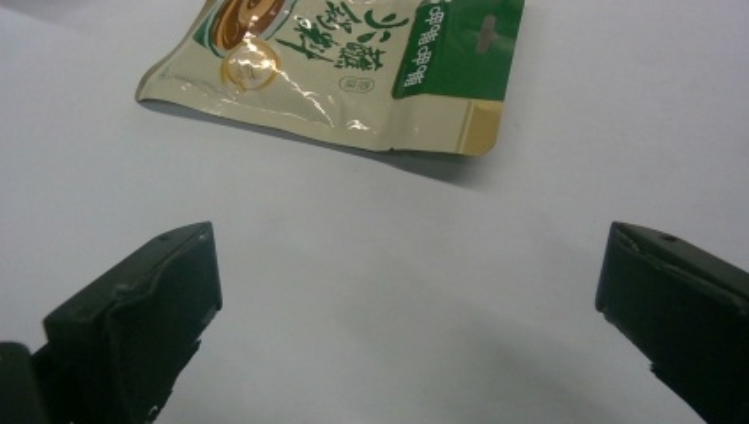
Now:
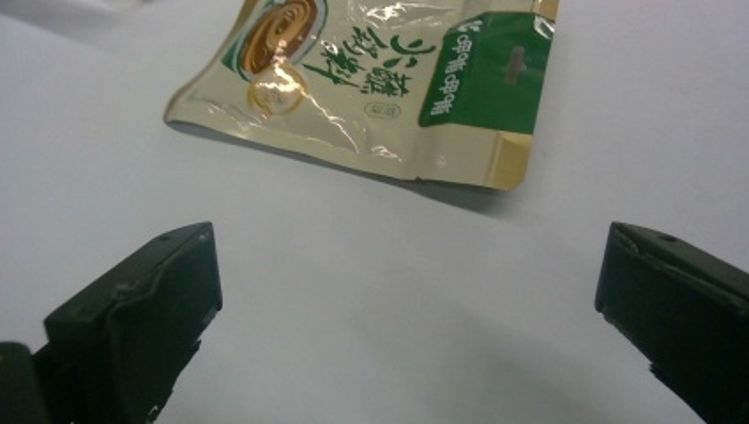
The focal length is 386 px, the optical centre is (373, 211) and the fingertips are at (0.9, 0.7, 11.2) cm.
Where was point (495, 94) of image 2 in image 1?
[467, 64]
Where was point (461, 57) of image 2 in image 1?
[434, 28]
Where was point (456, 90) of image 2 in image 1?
[428, 62]
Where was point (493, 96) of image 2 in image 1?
[465, 65]
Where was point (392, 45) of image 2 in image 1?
[366, 20]
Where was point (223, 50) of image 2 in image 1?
[195, 26]
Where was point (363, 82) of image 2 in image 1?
[337, 57]
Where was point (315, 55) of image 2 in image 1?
[288, 30]
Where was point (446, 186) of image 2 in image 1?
[419, 156]
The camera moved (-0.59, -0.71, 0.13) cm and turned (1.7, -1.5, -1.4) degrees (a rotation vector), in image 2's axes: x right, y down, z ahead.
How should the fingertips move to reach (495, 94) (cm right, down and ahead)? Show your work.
In image 1: (467, 64)
Lens distortion: small
Without the rotation = (467, 64) rotated by (-1.7, 1.5, 1.4) degrees = (480, 78)
Shift in y = 78 - 94 = -16 px
Pixels from centre = 78 - 211 = -133 px
Depth = (focal length * move down - pixels from centre * move ahead) / shift = (386 * (-0.71) - (-133) * 0.13) / (-16) = (-274.06 - (-17.29)) / (-16) = -256.77 / (-16) = 16.0 cm
Right of the camera = (x - centre x) * depth / focal length = (495 - 373) * 16.0 / 386 = 5.1 cm
Down from the camera = (y - centre y) * depth / focal length = (94 - 211) * 16.0 / 386 = -4.8 cm
From the fingertips = (right, down, depth) - fingertips = (5.1, -4.8, 16.0) - (0.9, 0.7, 11.2) = (4.2, -5.5, 4.8) cm
Between the fingers? no
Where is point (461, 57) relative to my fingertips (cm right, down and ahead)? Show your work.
In image 1: (434, 28)
Lens distortion: small
Without the rotation = (434, 28) rotated by (-1.7, 1.5, 1.4) degrees = (448, 43)
Shift in y = 43 - 57 = -14 px
Pixels from centre = 43 - 211 = -168 px
Depth = (focal length * move down - pixels from centre * move ahead) / shift = (386 * (-0.71) - (-168) * 0.13) / (-14) = (-274.06 - (-21.84)) / (-14) = -252.22 / (-14) = 18.0 cm
Right of the camera = (x - centre x) * depth / focal length = (461 - 373) * 18.0 / 386 = 4.1 cm
Down from the camera = (y - centre y) * depth / focal length = (57 - 211) * 18.0 / 386 = -7.2 cm
From the fingertips = (right, down, depth) - fingertips = (4.1, -7.2, 18.0) - (0.9, 0.7, 11.2) = (3.2, -7.9, 6.8) cm
Between the fingers? no
